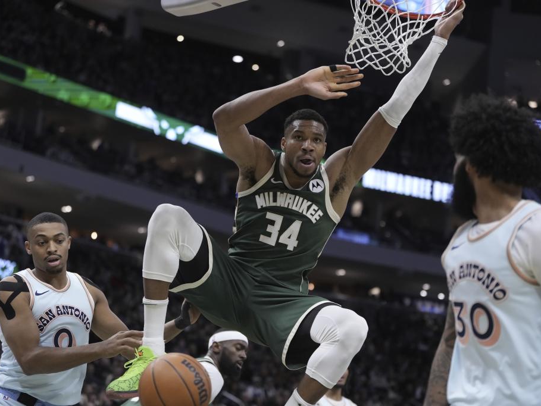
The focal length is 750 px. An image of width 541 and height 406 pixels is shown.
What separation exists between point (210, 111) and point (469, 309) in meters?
25.6

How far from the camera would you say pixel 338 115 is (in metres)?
31.1

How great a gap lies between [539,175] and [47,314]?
3.47 m

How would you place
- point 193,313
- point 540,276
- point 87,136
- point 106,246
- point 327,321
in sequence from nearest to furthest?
point 540,276 < point 327,321 < point 193,313 < point 106,246 < point 87,136

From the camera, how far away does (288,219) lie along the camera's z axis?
4836 mm

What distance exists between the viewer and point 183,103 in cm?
2770

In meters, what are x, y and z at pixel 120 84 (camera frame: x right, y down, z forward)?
(-5.24, -4.13, 26.04)

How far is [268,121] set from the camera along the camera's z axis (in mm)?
29703

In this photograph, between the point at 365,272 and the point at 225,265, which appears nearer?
the point at 225,265

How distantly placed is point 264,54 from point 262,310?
2845 centimetres

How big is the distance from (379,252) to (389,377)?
4689 millimetres

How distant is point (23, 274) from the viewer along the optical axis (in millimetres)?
5273

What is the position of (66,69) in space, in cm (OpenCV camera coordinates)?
(-654, -428, 2387)

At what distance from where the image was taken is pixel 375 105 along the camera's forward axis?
32.2m

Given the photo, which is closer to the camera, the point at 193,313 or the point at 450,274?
the point at 450,274

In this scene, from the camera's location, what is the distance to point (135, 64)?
27.6 m

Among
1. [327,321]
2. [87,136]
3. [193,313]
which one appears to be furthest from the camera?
[87,136]

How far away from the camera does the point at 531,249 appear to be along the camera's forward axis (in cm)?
280

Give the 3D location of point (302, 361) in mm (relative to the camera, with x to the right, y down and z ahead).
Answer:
(201, 987, 4656)

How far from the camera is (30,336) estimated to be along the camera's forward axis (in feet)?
16.0

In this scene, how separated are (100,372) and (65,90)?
1060cm

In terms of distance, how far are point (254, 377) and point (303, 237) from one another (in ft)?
51.1
